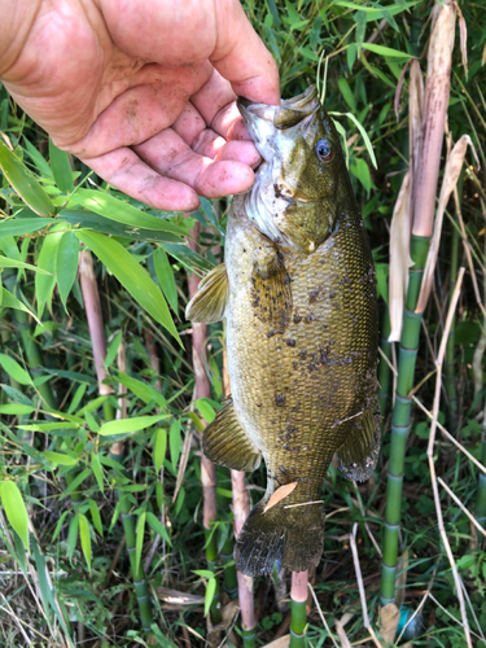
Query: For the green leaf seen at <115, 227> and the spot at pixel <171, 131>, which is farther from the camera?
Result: spot at pixel <171, 131>
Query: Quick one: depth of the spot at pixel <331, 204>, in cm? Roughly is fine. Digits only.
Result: 53
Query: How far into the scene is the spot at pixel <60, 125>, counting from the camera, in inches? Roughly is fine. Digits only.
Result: 20
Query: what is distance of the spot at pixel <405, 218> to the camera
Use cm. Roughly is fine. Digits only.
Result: 63
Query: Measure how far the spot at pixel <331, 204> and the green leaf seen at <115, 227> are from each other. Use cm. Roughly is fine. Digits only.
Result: 15
